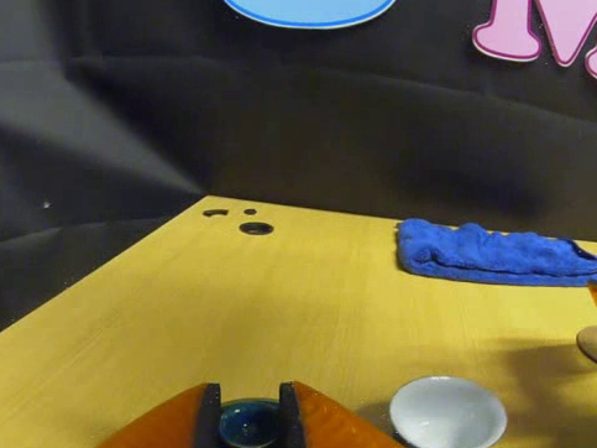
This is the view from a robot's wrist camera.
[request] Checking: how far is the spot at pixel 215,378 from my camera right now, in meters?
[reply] 0.293 meters.
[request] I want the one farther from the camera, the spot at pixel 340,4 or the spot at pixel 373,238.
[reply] The spot at pixel 373,238.
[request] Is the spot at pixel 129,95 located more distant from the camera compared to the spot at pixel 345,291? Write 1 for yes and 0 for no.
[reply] 1
